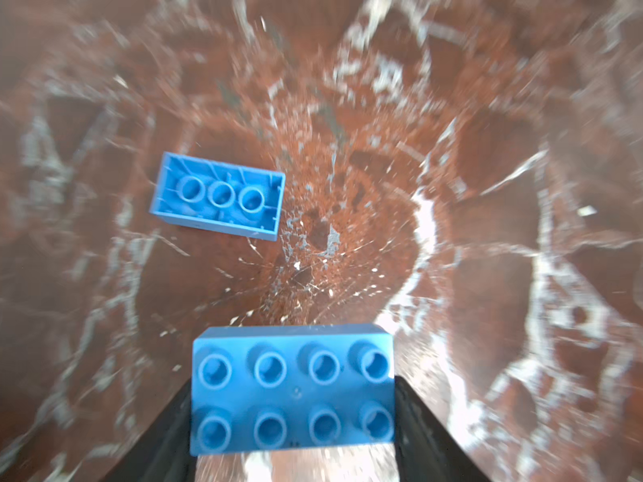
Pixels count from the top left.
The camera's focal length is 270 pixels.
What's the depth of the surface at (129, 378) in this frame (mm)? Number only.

135

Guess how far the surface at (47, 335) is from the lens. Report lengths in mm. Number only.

131

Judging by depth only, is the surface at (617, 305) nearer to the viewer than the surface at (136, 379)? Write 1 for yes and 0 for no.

0

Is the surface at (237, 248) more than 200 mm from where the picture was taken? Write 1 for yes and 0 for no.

0

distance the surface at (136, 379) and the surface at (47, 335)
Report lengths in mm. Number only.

53

